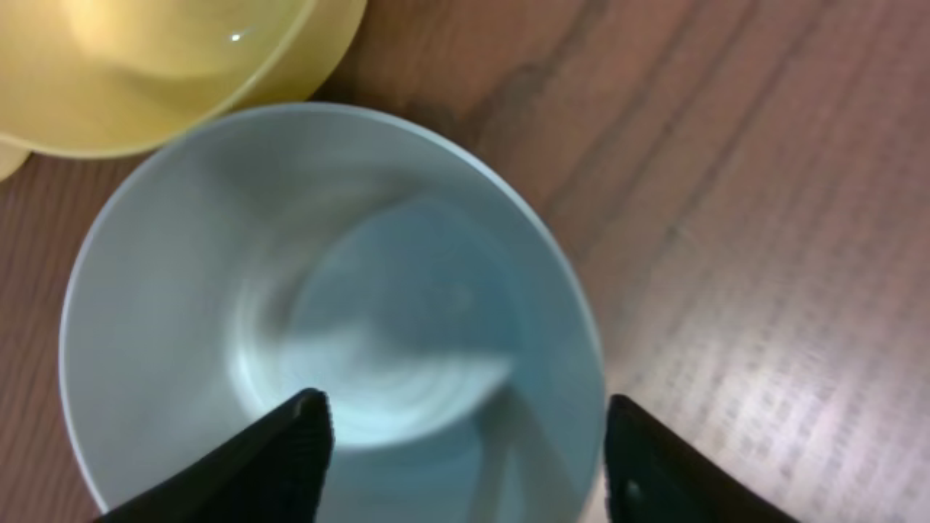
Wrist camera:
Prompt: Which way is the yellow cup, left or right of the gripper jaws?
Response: left

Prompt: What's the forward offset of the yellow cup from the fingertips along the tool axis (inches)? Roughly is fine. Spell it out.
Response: three inches

